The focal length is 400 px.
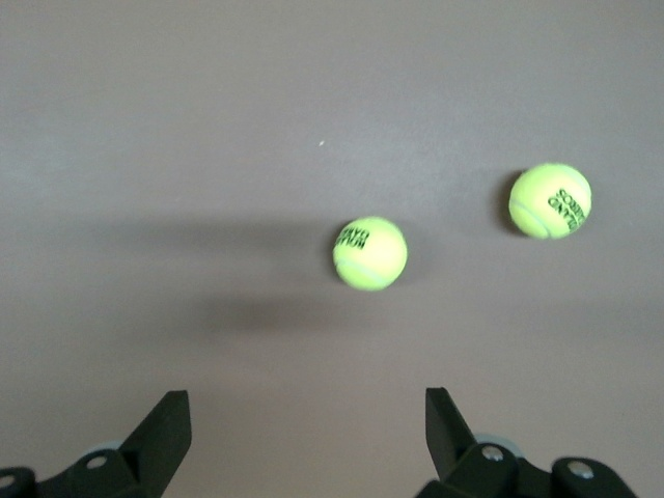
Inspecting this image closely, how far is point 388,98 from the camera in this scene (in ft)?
1.278

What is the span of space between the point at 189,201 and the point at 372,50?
233mm

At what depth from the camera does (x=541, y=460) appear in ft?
1.432

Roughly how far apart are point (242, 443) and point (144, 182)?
11.60 inches

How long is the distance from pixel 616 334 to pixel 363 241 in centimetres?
29.7

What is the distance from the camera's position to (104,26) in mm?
381

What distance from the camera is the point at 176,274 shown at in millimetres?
411

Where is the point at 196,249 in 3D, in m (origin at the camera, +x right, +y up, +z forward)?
(-0.140, 0.001, 0.409)

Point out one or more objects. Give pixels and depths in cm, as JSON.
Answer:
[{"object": "tennis ball", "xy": [371, 253], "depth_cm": 35.0}]

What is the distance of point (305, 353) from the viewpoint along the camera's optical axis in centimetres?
42.2

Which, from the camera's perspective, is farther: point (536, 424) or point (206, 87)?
point (536, 424)

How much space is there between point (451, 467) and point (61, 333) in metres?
0.444

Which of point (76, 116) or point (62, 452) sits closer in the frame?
point (76, 116)

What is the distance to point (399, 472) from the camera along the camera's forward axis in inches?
17.25

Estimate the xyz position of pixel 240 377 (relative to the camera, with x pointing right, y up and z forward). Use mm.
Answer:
(-100, -134, 425)

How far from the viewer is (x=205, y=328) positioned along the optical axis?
0.418 metres

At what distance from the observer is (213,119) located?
39.2 cm
